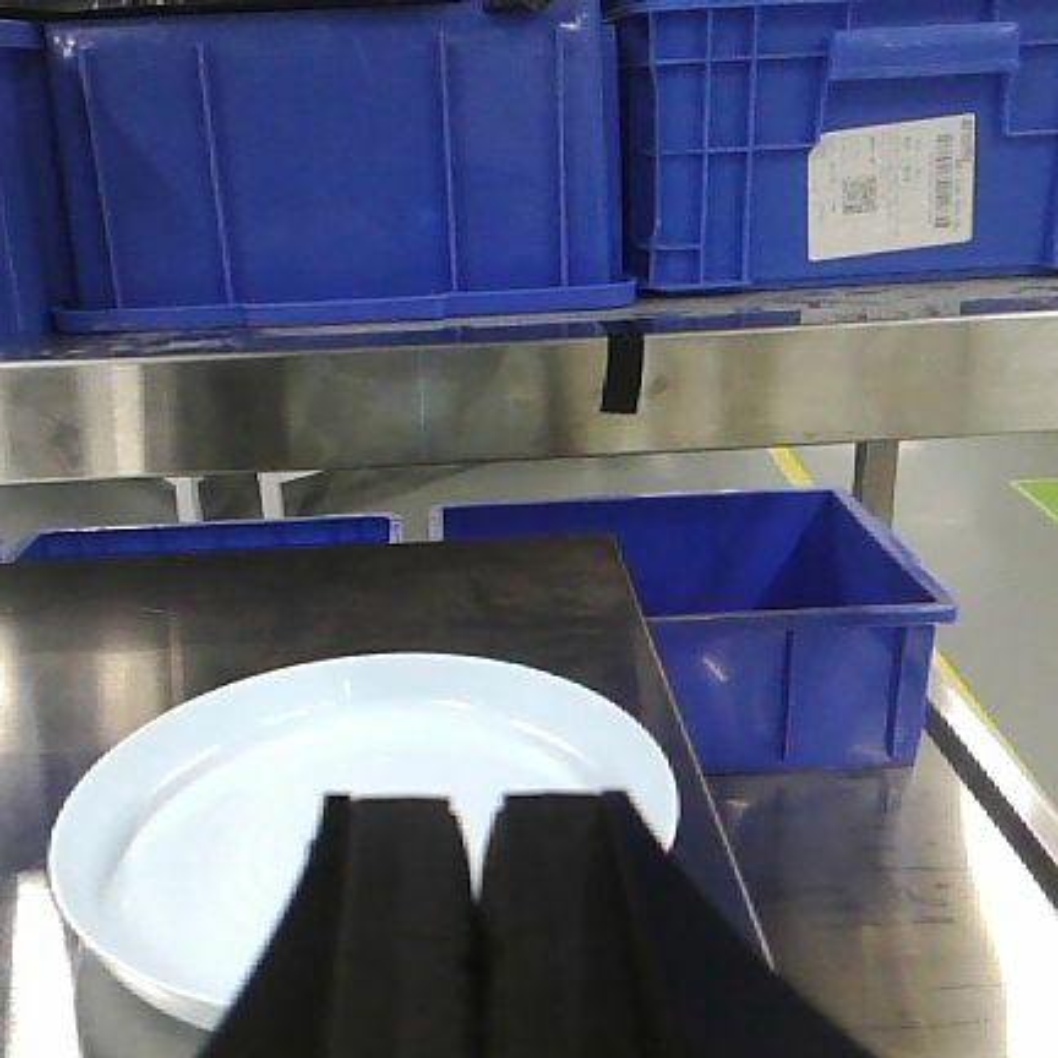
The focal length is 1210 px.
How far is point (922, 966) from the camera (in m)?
0.943
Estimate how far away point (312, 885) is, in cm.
10.1
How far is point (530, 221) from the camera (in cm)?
74.5
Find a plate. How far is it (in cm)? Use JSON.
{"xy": [184, 833], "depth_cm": 38.7}
